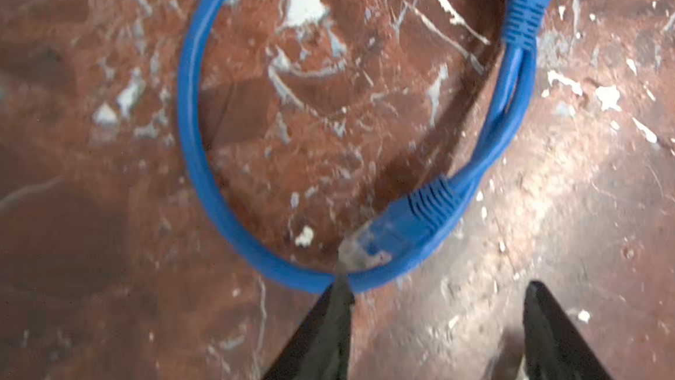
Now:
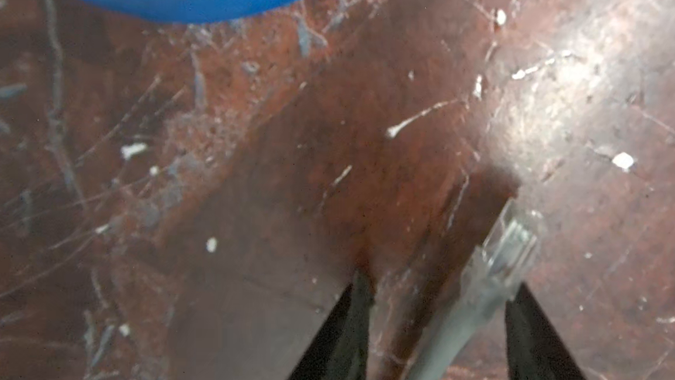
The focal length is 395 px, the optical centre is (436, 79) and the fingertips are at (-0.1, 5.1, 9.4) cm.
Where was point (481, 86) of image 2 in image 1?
[497, 287]
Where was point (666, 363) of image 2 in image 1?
out of view
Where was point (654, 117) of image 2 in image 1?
[595, 286]
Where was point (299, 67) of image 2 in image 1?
[396, 296]
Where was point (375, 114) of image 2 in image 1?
[440, 316]
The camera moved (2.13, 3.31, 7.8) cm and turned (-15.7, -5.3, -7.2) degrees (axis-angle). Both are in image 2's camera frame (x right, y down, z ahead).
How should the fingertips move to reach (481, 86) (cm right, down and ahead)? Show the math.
In image 1: (497, 287)
Lens distortion: small, but non-square pixels can throw off triangulation
Estimated depth ≈ 8.7 cm
Right of the camera = (x - centre x) · depth / focal length = (481 - 436) · 8.7 / 395 = 1.0 cm
Down from the camera = (y - centre y) · depth / focal length = (86 - 79) · 8.7 / 395 = 0.2 cm
Offset = (right, down, depth) - fingertips = (1.0, 0.2, 8.7) - (-0.1, 5.1, 9.4) = (1.1, -4.9, -0.7) cm
Between the fingers? no
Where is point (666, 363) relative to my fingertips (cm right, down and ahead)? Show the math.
In image 1: out of view, so can't triangulate
Estimated depth ≈ 11.4 cm
Right of the camera ≈ 6.7 cm
Down from the camera ≈ 7.7 cm
Offset = (right, down, depth) - fingertips = (6.7, 7.7, 11.4) - (-0.1, 5.1, 9.4) = (6.8, 2.6, 2.0) cm
Between the fingers? no
